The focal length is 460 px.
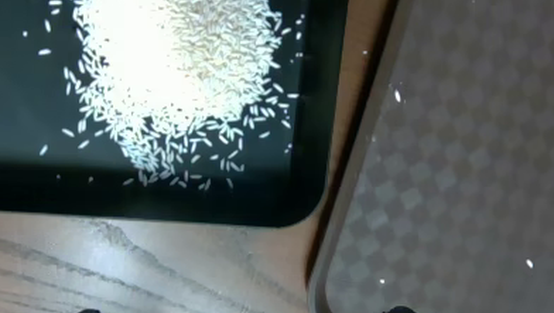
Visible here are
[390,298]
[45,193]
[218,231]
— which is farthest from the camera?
[390,298]

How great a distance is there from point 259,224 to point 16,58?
15.8 cm

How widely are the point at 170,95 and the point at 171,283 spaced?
11.4 cm

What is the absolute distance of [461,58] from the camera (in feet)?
0.94

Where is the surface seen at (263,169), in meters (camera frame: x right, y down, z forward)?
(-0.009, 0.008, 0.272)

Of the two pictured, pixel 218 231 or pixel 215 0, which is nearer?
pixel 215 0

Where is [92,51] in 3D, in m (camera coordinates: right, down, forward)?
(-0.100, -0.057, 0.243)

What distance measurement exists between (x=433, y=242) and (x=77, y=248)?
8.70 inches

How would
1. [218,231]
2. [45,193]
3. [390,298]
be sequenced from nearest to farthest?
[45,193] < [218,231] < [390,298]

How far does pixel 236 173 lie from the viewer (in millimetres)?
269

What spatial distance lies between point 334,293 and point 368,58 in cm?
14.6

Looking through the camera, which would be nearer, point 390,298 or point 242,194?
point 242,194

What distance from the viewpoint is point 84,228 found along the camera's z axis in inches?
10.18

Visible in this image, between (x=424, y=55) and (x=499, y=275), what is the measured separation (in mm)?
155

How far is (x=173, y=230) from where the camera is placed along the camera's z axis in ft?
0.88

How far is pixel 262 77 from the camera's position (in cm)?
26.4

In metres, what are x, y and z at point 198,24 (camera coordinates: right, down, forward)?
(-0.044, -0.072, 0.253)

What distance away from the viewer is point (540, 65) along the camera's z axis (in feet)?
0.98

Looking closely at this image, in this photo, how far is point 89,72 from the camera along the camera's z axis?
24.5cm

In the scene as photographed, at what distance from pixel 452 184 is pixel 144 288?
0.663 feet

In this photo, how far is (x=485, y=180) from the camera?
30.2 cm

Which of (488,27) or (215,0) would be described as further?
(488,27)

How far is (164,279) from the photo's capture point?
273 millimetres
